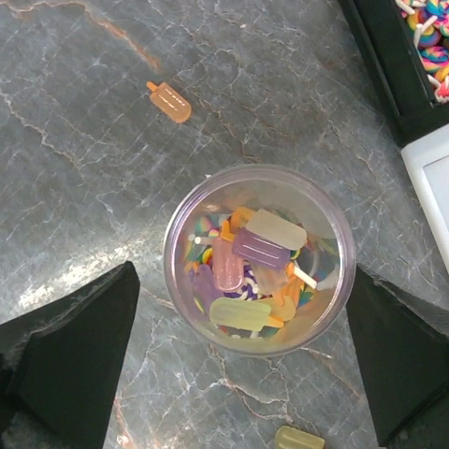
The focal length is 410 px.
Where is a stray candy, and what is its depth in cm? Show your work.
Position in the image: (170, 102)
Edge pixels: (147, 83), (188, 117)
Span in the image = √((188 - 147)² + (117 - 83)²) = 53 px
Real span ≈ 3.5 cm
Distance from the camera = focal length × real span / span in the image = 410 × 3.5 / 53 = 27.1 cm
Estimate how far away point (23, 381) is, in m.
0.070
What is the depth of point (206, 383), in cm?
23.5
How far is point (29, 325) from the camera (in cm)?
8.7
